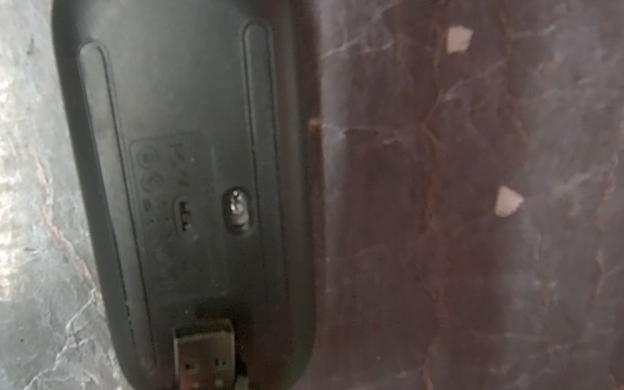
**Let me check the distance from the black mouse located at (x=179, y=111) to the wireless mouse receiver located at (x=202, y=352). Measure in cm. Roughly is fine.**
Around 5 centimeters

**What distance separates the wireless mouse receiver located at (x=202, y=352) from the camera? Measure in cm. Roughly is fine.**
Around 9 centimeters

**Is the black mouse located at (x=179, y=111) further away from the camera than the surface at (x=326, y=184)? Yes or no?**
No

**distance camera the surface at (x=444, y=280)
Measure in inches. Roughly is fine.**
Around 6 inches

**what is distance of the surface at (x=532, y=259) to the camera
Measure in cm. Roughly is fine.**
Around 16 centimeters

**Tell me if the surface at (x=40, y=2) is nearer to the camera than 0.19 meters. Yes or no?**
Yes

